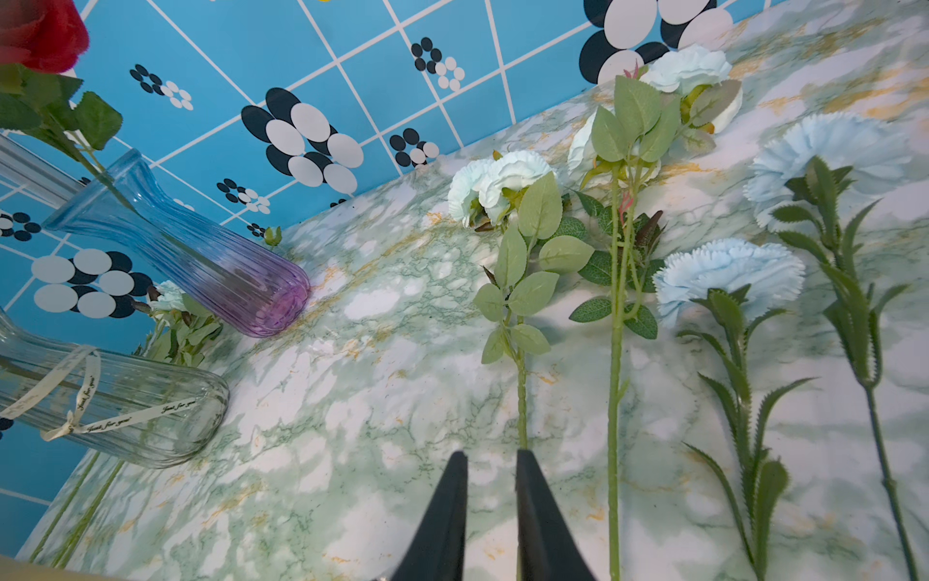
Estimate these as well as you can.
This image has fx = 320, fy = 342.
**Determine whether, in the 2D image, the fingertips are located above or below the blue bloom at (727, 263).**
In the 2D image, the fingertips are below the blue bloom at (727, 263).

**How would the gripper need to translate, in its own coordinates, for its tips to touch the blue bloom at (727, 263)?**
Head 12.9 centimetres to the right, 2.0 centimetres up and 9.8 centimetres forward.

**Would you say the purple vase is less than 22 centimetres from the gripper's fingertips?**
nope

